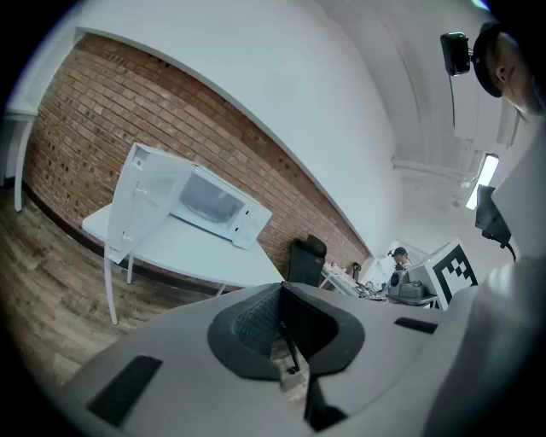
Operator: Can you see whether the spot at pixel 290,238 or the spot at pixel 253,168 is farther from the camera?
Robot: the spot at pixel 290,238
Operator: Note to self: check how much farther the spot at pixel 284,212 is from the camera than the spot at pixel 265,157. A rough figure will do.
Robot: 240 mm
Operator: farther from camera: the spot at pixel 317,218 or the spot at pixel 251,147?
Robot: the spot at pixel 317,218
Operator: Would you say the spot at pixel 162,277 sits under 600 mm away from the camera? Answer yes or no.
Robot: no
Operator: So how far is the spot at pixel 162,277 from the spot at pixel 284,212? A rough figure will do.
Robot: 1244 mm
